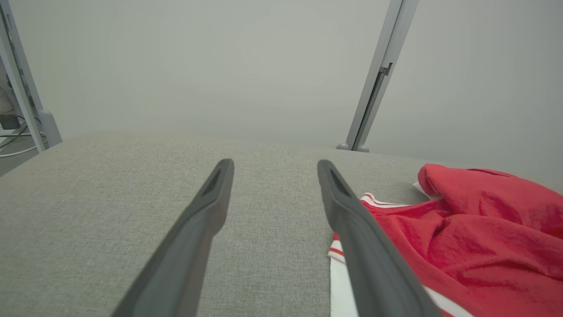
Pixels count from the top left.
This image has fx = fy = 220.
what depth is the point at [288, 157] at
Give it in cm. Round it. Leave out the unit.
37
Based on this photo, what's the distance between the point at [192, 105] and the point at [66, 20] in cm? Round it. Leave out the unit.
39
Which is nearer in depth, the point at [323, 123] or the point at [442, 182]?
point at [442, 182]
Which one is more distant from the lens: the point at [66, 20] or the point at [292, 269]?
point at [66, 20]
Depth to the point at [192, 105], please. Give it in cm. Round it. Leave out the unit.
67
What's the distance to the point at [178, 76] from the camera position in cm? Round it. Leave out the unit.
63
